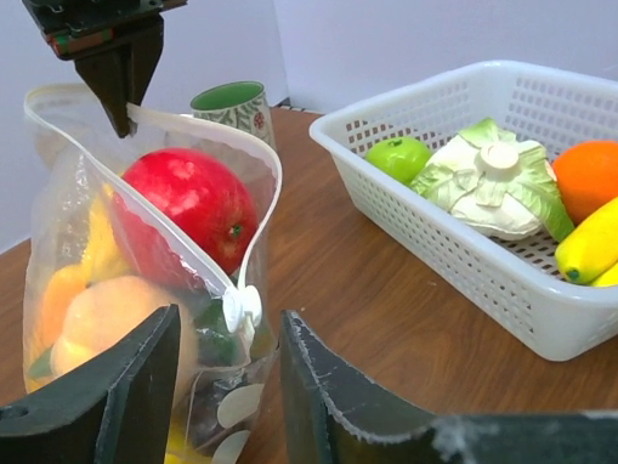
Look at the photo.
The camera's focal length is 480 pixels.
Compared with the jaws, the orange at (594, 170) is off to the right.
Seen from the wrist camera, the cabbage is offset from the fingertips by 21.3 cm to the right.
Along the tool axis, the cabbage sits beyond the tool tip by 23.3 cm.
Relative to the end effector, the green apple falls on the right.
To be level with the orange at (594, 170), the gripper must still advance 22.9 cm.
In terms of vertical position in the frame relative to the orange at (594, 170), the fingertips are further down.
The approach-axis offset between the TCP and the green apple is 30.0 cm.
